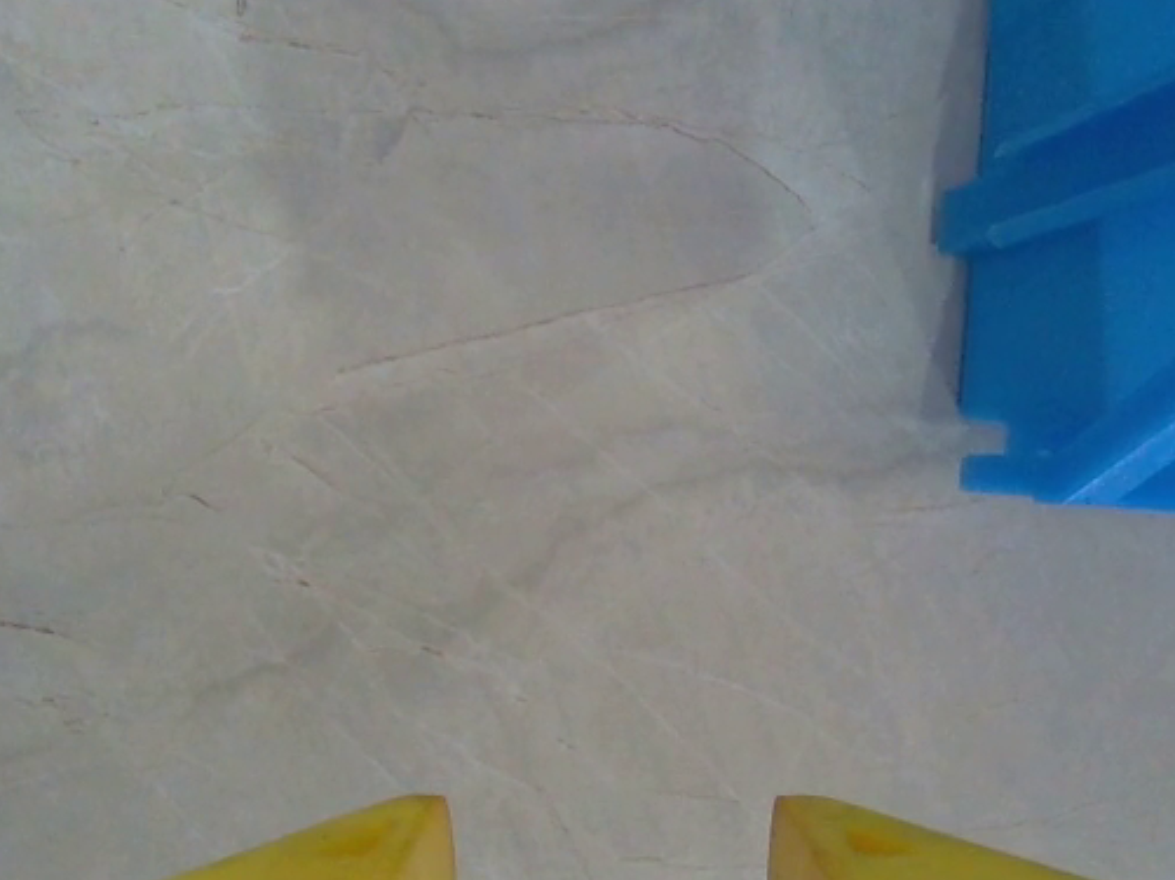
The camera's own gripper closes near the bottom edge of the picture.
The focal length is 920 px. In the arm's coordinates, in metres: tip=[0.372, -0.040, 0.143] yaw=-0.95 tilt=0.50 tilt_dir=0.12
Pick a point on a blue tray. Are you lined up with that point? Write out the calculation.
Blue tray: at (1133, 285)
Spot straight below the gripper: (471, 644)
Error right in the picture ≈ 0.111 m
Error up in the picture ≈ 0.072 m
Picture right, in the arm's axes = (cos(yaw), sin(yaw)) = (cos(-0.95), sin(-0.95)) = (0.582, -0.813)
Picture up, in the arm's axes = (-sin(yaw), cos(yaw)) = (0.813, 0.582)
Move = error right × picture right + error up × picture up = 0.111 × (0.582, -0.813) + 0.072 × (0.813, 0.582) = (0.123, -0.048) m
Goal = tip + move = (0.372, -0.040) + (0.123, -0.048) = (0.495, -0.088) m
Distance to move = √(0.123² + (-0.048)²) = 0.132 m
Lined up (within 0.02 m)? 0.132 ≥ 0.02, so no
